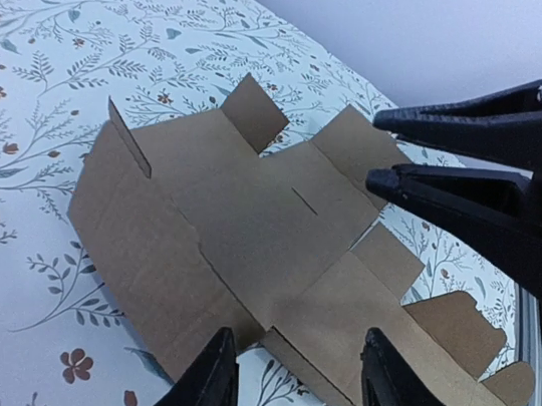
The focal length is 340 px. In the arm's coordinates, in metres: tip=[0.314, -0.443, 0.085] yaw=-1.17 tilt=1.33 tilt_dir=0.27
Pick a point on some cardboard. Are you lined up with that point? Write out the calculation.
Cardboard: at (332, 272)
Where the gripper would land if lowered vertically: (219, 391)
Offset right in the picture: about 0.069 m
Offset up in the picture: about 0.093 m
Picture right, in the arm's axes = (cos(yaw), sin(yaw)) = (cos(-1.17), sin(-1.17)) = (0.390, -0.921)
Picture up, in the arm's axes = (-sin(yaw), cos(yaw)) = (0.921, 0.390)
Move = offset right * picture right + offset up * picture up = 0.069 * (0.390, -0.921) + 0.093 * (0.921, 0.390) = (0.113, -0.027) m
Goal = tip + move = (0.314, -0.443) + (0.113, -0.027) = (0.427, -0.470) m
Distance to move = sqrt(0.113^2 + (-0.027)^2) = 0.116 m
Lined up (within 0.02 m)? 0.116 >= 0.02, so no
